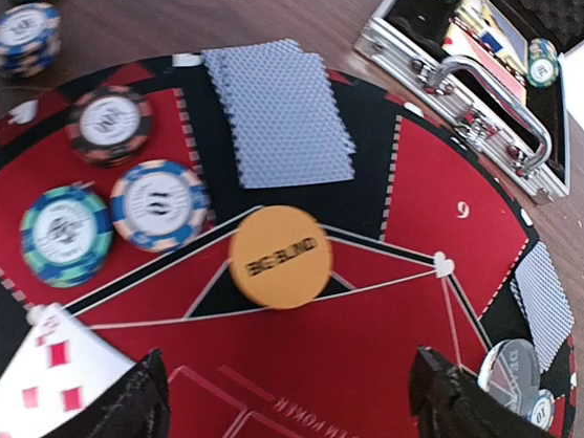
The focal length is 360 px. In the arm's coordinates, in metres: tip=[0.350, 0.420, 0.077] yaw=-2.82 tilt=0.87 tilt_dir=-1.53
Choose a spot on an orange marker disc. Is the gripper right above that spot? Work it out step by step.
Orange marker disc: at (280, 257)
Where the gripper would land: (252, 359)
Offset right in the picture ≈ 0.012 m
Offset up in the picture ≈ 0.046 m
Picture right, in the arm's axes = (cos(yaw), sin(yaw)) = (cos(-2.82), sin(-2.82)) = (-0.949, -0.316)
Picture up, in the arm's axes = (-sin(yaw), cos(yaw)) = (0.316, -0.949)
Move = offset right × picture right + offset up × picture up = 0.012 × (-0.949, -0.316) + 0.046 × (0.316, -0.949) = (0.003, -0.047) m
New position = tip + move = (0.350, 0.420) + (0.003, -0.047) = (0.353, 0.373) m
Distance to move = √(0.003² + (-0.047)²) = 0.047 m
Lined up (within 0.02 m)? 0.047 ≥ 0.02, so no
